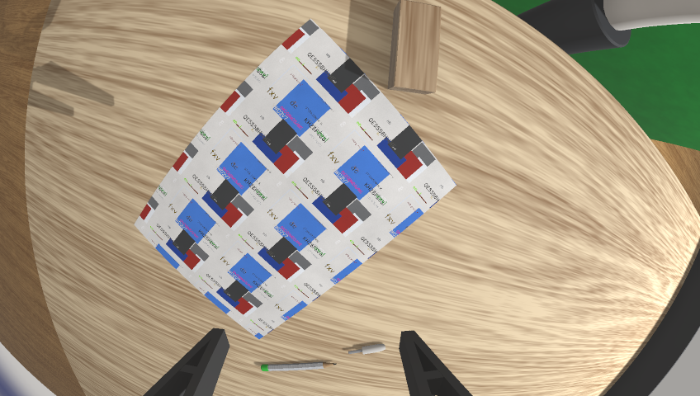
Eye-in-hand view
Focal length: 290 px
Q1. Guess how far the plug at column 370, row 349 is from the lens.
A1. About 31.9 cm

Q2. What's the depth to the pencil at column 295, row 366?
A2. About 32.7 cm

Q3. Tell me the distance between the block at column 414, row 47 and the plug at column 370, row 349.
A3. About 32.9 cm

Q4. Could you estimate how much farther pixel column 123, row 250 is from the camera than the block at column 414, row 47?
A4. About 7.8 cm

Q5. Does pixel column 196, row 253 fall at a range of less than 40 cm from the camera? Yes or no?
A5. Yes

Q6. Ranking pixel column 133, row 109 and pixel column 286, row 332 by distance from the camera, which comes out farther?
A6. Pixel column 286, row 332

